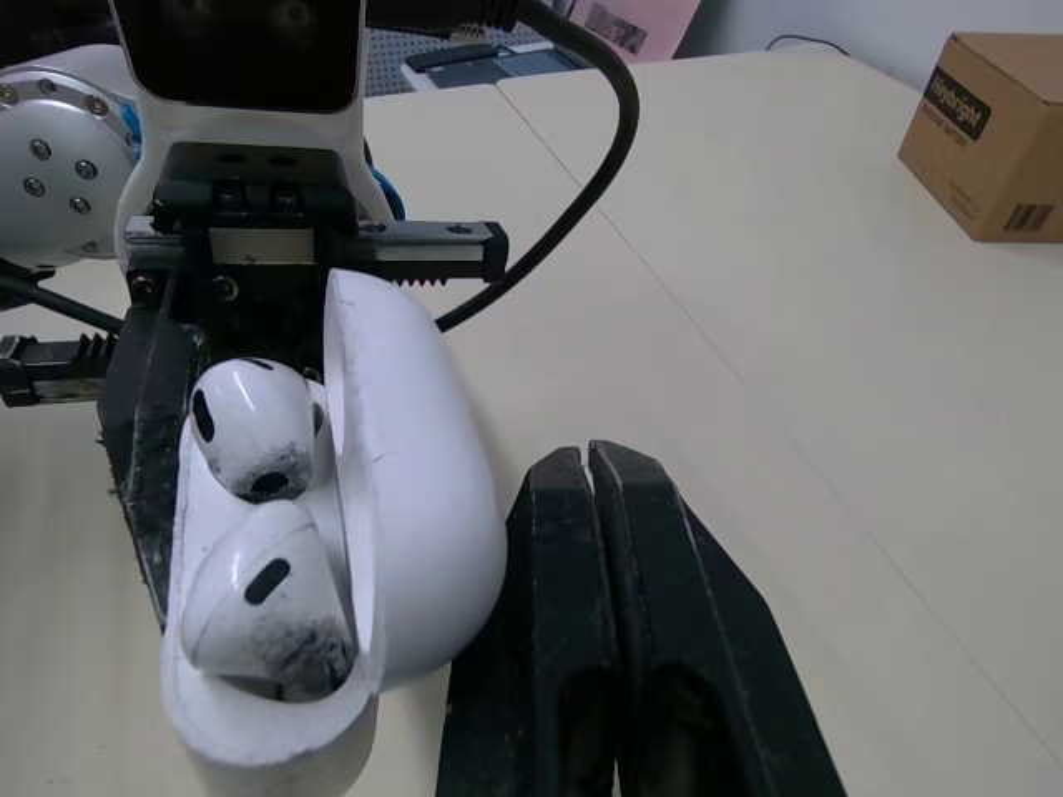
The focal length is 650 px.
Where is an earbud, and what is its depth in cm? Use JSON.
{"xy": [263, 618], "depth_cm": 6.1}
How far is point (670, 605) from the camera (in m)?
0.06
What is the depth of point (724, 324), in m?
0.40
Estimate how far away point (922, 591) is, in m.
0.27
